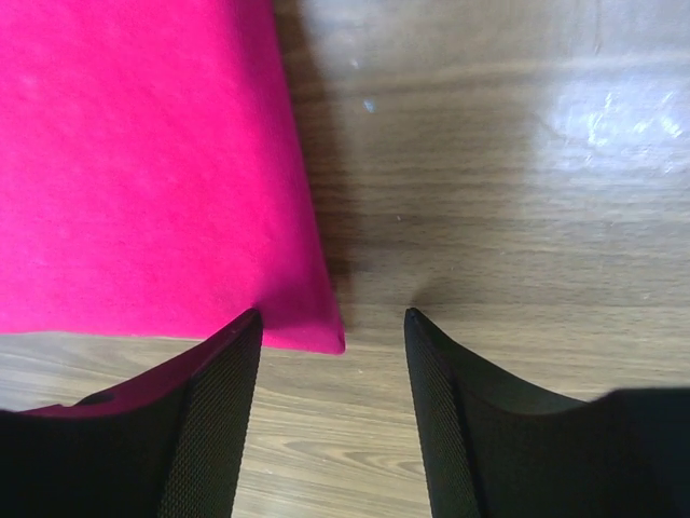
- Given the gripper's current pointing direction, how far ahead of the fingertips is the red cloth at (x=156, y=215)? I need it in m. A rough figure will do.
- Roughly 0.02 meters.
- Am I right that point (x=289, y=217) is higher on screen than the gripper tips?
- Yes.
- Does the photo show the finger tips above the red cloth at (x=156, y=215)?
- No.
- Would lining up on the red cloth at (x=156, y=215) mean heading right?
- no
